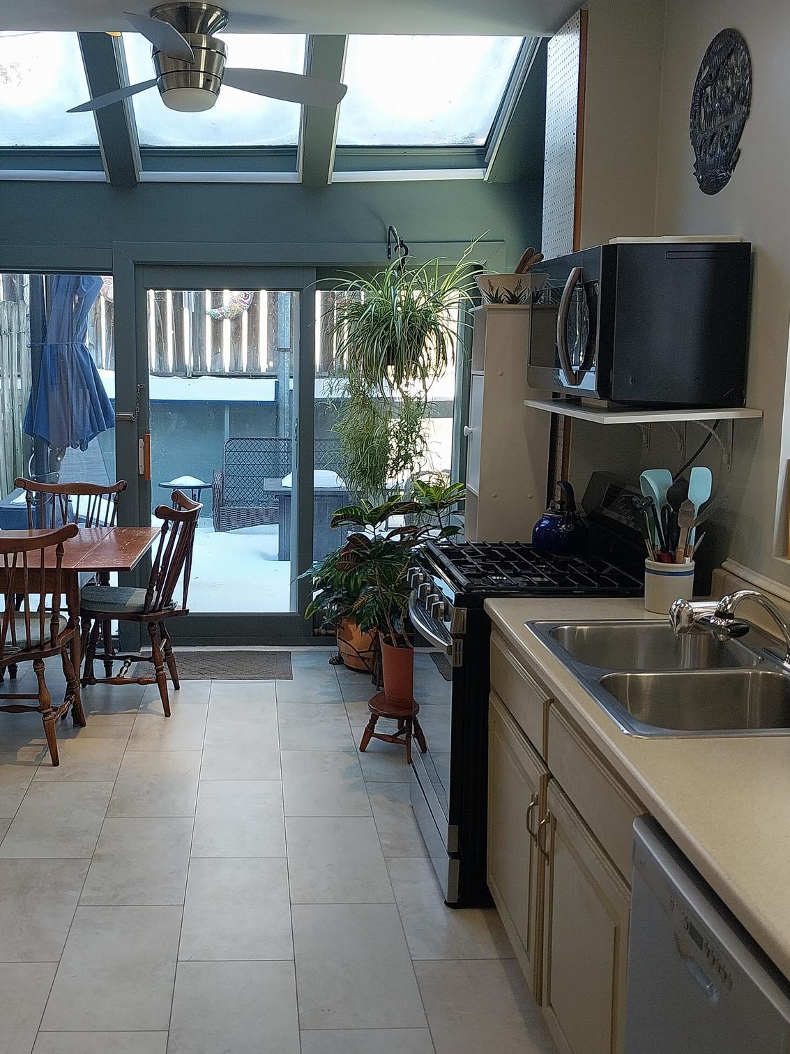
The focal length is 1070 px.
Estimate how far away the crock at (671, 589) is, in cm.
289.3
